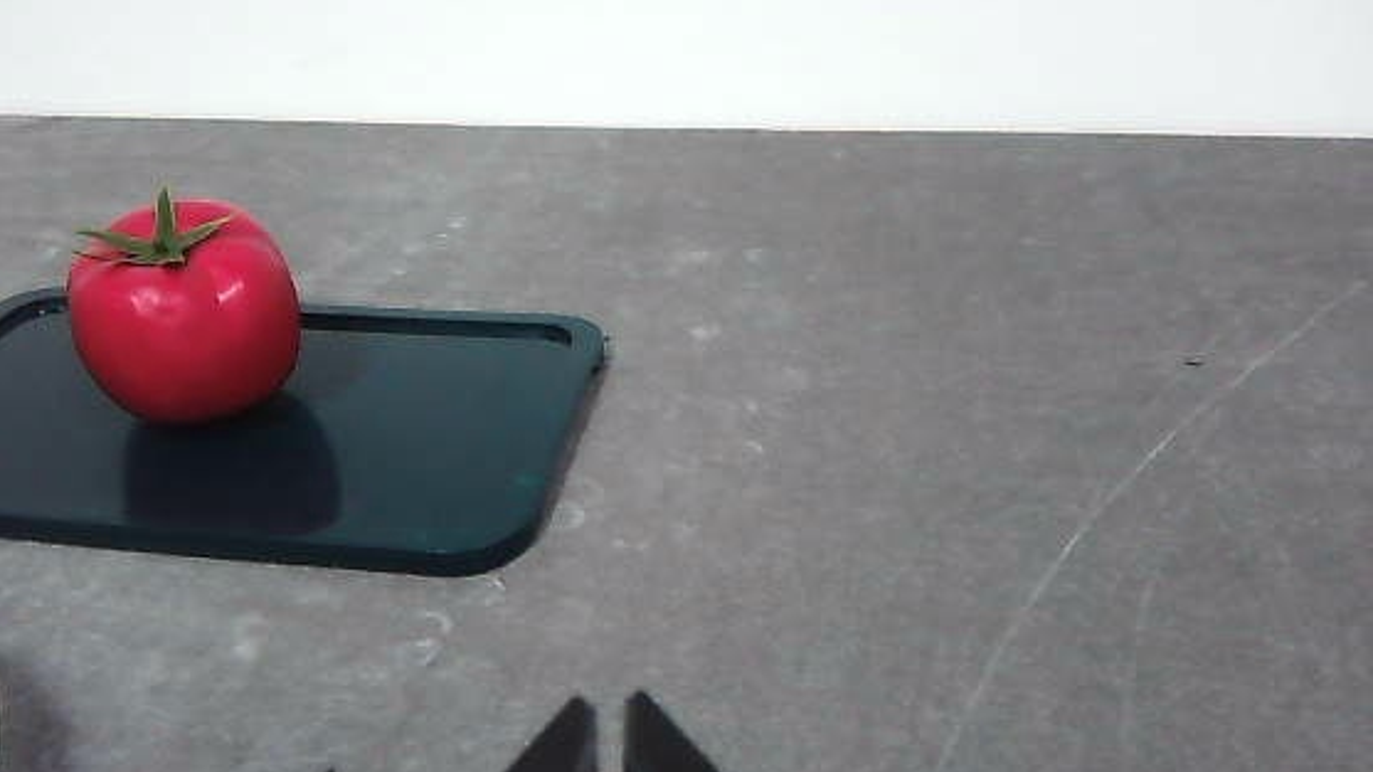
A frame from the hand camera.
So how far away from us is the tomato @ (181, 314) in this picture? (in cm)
36.7 centimetres
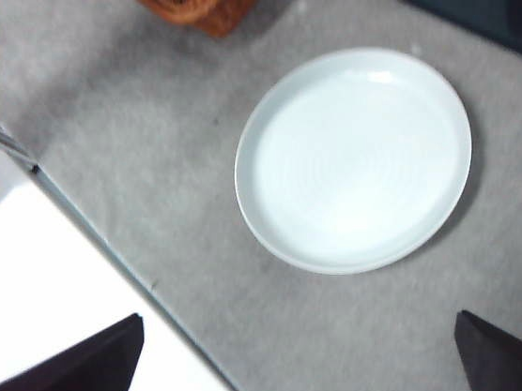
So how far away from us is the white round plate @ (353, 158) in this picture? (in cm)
34.3 centimetres
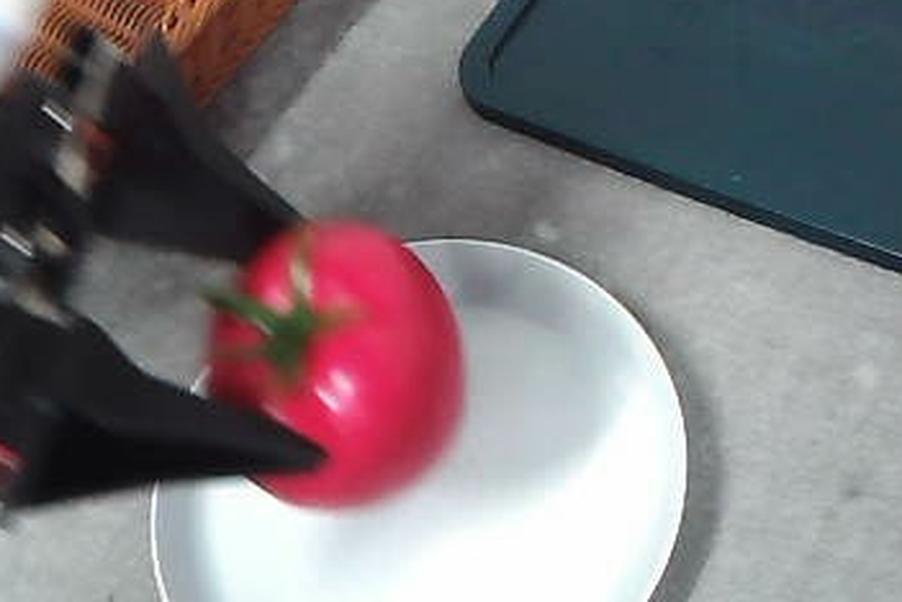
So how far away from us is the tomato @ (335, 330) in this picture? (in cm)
29.2 centimetres
